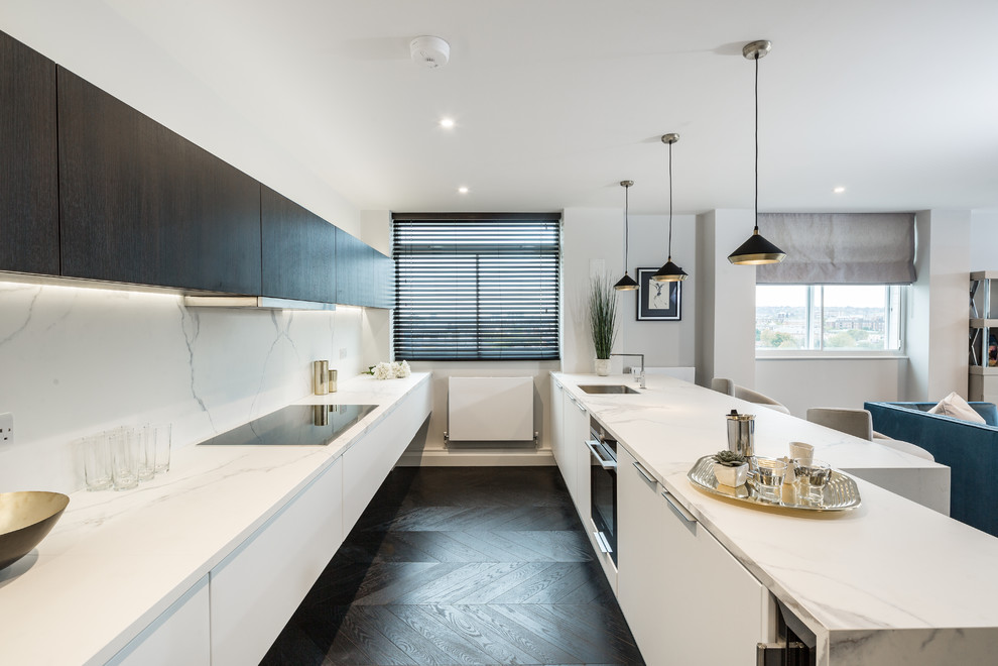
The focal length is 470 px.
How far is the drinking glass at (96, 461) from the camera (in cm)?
147.2
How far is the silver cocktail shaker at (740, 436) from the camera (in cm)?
150.2
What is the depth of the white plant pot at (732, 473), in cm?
132.4
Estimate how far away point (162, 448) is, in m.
1.673
